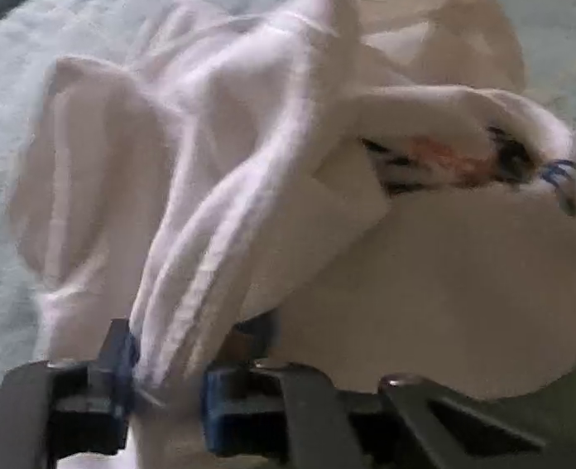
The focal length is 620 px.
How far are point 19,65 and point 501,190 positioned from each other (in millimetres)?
352

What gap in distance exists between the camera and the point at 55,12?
0.447m

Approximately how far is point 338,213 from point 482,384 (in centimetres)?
6.8

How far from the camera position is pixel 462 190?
16.5cm

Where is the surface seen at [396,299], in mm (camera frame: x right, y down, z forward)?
(29, 17, 164)

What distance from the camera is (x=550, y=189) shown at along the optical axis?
0.167m

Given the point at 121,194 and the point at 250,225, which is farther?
the point at 121,194

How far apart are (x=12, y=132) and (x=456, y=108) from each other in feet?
0.853

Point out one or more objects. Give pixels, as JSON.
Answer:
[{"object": "white garment", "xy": [258, 146]}]

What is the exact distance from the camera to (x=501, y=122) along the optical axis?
0.589ft

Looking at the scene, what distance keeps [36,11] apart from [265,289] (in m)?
0.422

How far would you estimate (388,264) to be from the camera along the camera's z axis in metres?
0.163

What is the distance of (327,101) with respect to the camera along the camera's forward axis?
0.154m

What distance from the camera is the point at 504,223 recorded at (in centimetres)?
16.5

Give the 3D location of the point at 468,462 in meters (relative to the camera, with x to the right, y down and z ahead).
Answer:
(0.024, 0.029, 0.074)

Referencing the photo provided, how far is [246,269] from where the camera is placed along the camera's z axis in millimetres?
133

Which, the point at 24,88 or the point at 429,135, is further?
the point at 24,88

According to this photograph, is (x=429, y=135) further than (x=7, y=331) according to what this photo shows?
No
